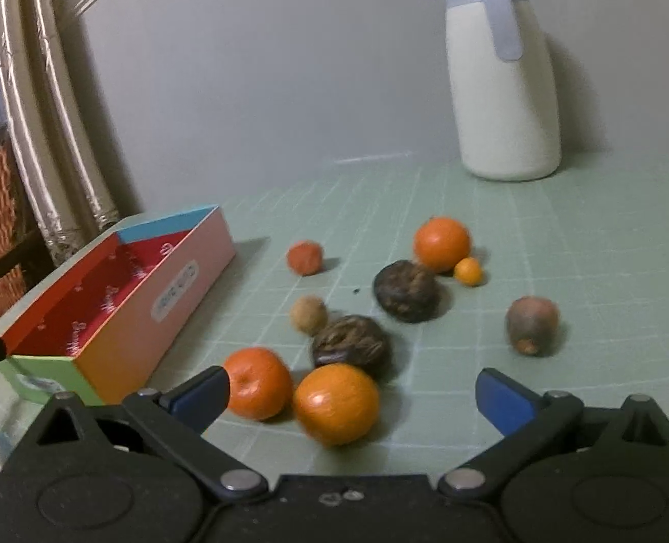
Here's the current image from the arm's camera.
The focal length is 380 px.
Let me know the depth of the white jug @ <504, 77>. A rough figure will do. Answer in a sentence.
Seen from the camera, the white jug @ <504, 77> lies at a depth of 13 in.

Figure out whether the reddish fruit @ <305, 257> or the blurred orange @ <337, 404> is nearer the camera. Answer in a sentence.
Between the blurred orange @ <337, 404> and the reddish fruit @ <305, 257>, the lens is nearest to the blurred orange.

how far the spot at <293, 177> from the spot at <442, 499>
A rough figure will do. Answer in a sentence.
The distance of the spot at <293, 177> from the spot at <442, 499> is about 25 in.

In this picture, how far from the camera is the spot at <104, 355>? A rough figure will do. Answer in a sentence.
As far as I can tell, the spot at <104, 355> is 8 in from the camera.

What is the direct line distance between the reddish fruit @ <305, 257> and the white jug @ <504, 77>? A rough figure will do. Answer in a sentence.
The direct distance between the reddish fruit @ <305, 257> and the white jug @ <504, 77> works out to 11 in.

